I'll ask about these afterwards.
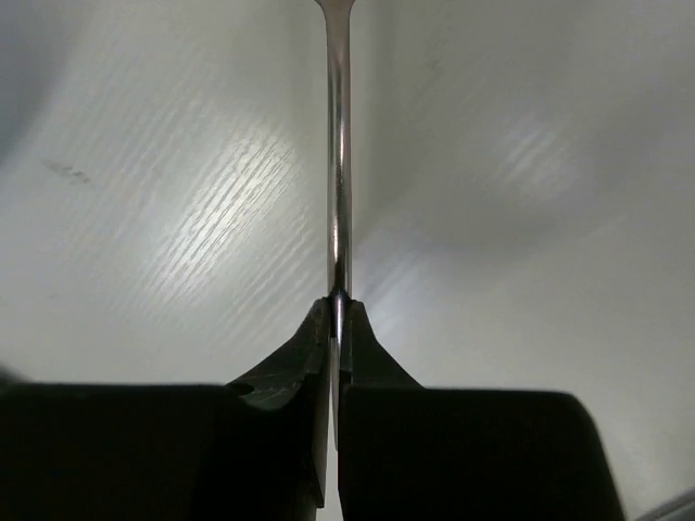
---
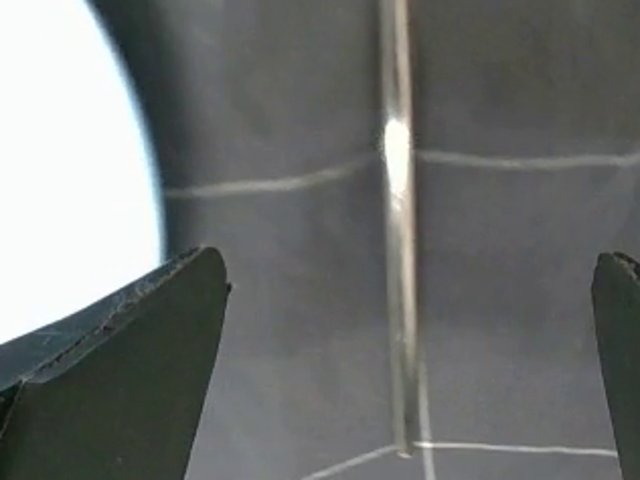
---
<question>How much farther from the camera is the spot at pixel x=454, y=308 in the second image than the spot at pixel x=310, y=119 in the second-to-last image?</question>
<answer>6.2 cm</answer>
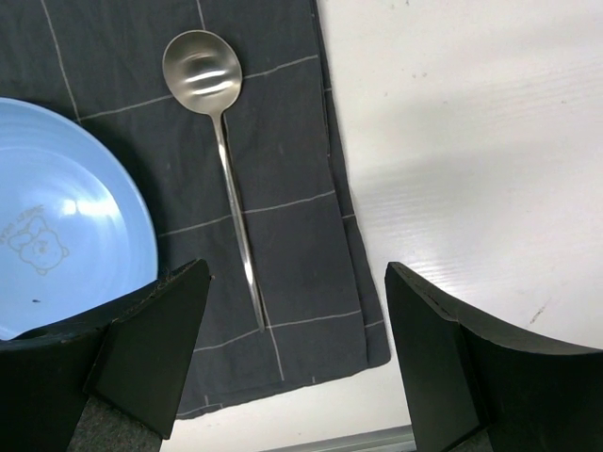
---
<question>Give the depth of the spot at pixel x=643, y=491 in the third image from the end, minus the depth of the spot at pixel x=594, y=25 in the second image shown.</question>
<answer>6.7 cm</answer>
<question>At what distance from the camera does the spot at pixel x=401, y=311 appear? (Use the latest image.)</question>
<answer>roughly 12.5 cm</answer>
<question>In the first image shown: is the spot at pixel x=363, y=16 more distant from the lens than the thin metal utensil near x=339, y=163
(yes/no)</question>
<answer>no</answer>
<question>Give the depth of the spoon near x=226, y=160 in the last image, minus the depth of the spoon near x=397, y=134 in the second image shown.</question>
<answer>6.8 cm</answer>
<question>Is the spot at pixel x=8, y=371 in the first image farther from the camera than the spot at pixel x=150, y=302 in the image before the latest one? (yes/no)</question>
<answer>yes</answer>
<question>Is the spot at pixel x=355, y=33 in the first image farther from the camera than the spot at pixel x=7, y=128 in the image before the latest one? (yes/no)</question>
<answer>no</answer>
